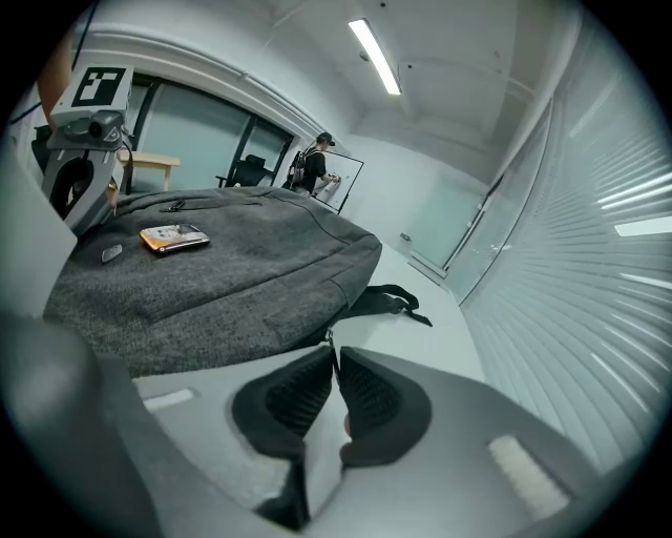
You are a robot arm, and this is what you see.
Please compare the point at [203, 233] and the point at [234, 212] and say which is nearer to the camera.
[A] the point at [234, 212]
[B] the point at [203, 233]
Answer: B
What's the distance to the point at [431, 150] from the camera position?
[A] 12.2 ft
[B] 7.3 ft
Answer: B
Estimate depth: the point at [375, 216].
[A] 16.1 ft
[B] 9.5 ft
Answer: B
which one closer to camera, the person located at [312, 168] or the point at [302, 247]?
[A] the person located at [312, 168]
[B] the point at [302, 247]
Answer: B
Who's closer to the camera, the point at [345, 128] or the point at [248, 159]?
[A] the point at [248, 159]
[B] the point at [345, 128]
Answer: A
